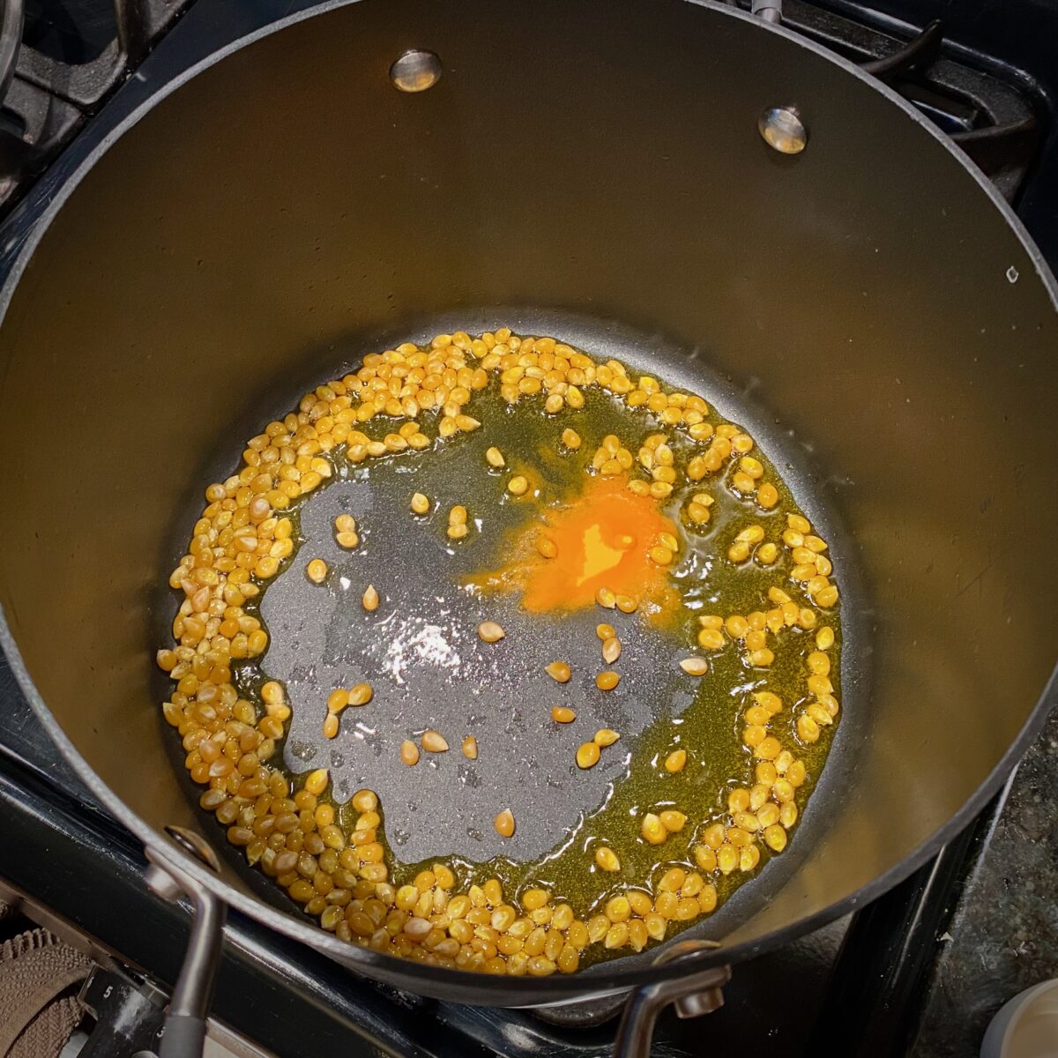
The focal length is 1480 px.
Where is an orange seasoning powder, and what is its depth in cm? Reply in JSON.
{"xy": [588, 551], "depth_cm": 47.3}
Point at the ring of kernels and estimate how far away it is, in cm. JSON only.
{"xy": [257, 725], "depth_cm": 44.6}
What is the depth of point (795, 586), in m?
0.472
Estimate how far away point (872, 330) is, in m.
0.441
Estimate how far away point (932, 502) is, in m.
0.436
